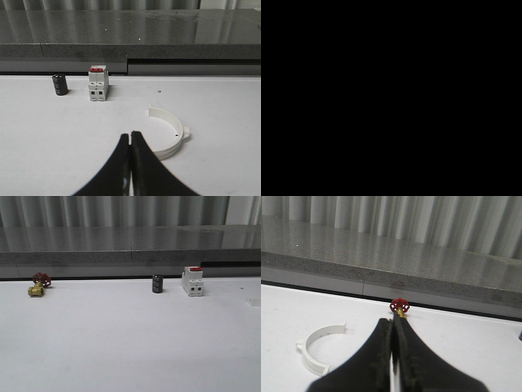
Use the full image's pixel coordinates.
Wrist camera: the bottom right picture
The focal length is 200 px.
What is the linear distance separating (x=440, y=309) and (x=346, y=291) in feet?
0.952

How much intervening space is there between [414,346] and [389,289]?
0.506 m

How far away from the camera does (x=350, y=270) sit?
55.4 centimetres

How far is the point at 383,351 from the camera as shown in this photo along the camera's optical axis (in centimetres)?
8.2

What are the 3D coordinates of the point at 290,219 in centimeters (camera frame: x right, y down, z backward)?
(-53.7, -34.9, -106.9)

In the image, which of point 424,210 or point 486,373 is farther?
point 424,210

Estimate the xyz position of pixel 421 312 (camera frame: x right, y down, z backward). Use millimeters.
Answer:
(85, 78, -568)

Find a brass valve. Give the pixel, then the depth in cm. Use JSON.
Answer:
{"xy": [399, 307], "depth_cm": 51.9}

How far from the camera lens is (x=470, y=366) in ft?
1.294

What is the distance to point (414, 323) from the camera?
0.507 meters

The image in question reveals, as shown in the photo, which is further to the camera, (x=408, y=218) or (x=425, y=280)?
(x=408, y=218)

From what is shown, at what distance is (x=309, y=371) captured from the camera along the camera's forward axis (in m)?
0.329

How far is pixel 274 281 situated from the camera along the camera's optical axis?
585 millimetres

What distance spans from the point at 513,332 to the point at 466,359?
222 mm

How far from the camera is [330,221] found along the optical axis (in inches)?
42.96

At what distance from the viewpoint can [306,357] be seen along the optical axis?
329 mm

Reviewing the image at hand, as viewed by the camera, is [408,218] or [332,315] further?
[408,218]

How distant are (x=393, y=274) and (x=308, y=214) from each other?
789mm
